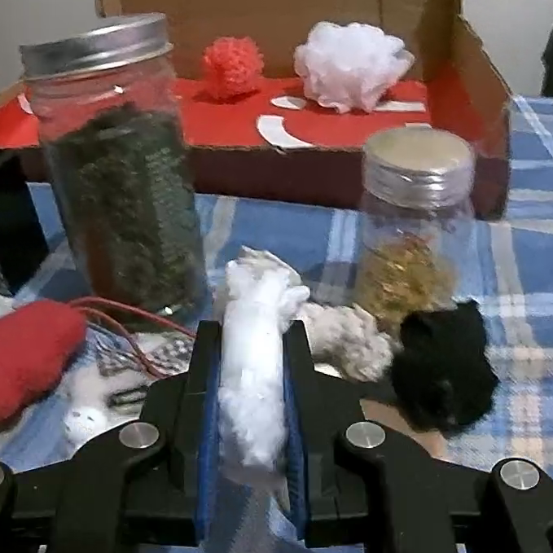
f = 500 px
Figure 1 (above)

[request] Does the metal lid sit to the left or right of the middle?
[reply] left
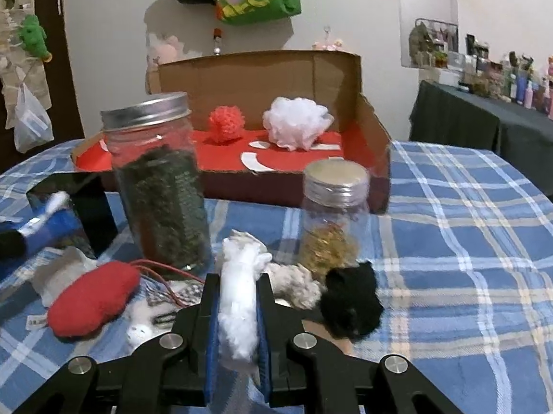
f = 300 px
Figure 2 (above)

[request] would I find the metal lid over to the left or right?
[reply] left
